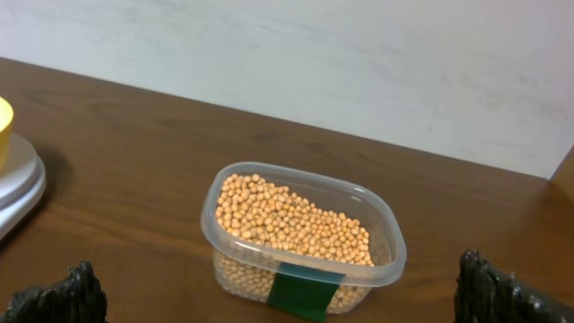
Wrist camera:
<question>Does the surface at (224, 105) or the surface at (194, 264) sit farther from the camera? Reply in plain English.</question>
<answer>Given the surface at (224, 105) and the surface at (194, 264), the farther one from the lens is the surface at (224, 105).</answer>
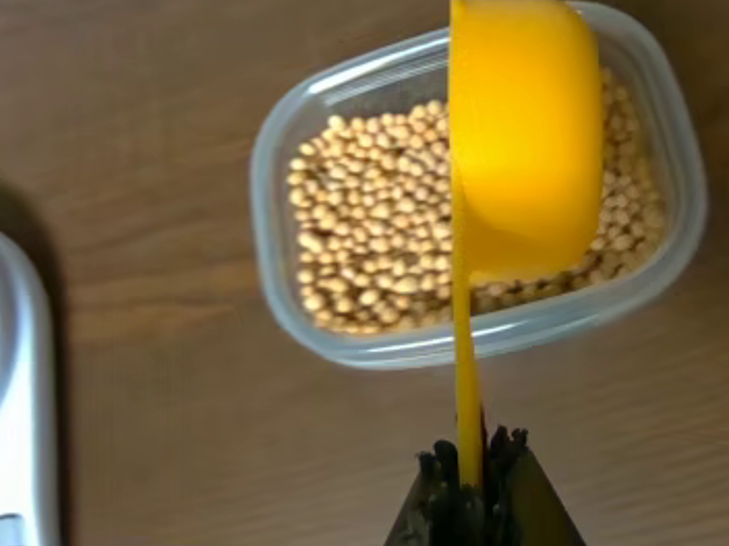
<question>Does the surface at (158, 123) or the surface at (307, 507) sit farther from the camera? Reply in plain English.</question>
<answer>Given the surface at (158, 123) and the surface at (307, 507), the farther one from the lens is the surface at (158, 123).</answer>
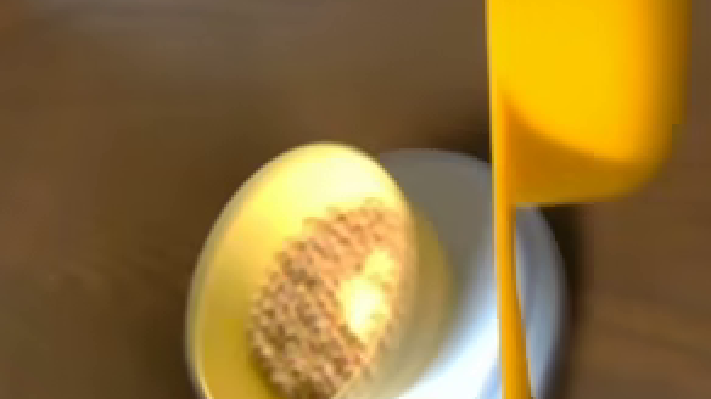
<question>Does the surface at (334, 130) or the surface at (578, 351) sit farther from the camera? Reply in plain English.</question>
<answer>Given the surface at (334, 130) and the surface at (578, 351), the farther one from the lens is the surface at (334, 130).</answer>
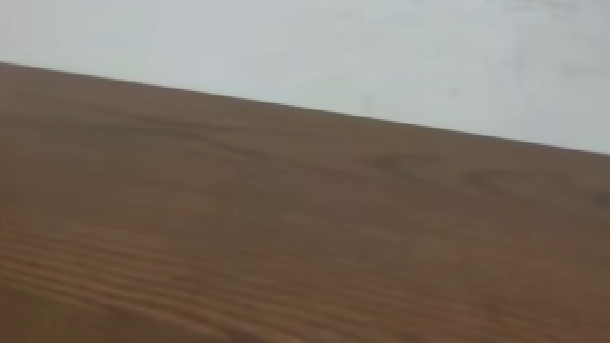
<question>Does the surface at (207, 62) or the surface at (383, 177) sit farther from the camera? Reply in plain English.</question>
<answer>Given the surface at (207, 62) and the surface at (383, 177), the farther one from the lens is the surface at (207, 62).</answer>
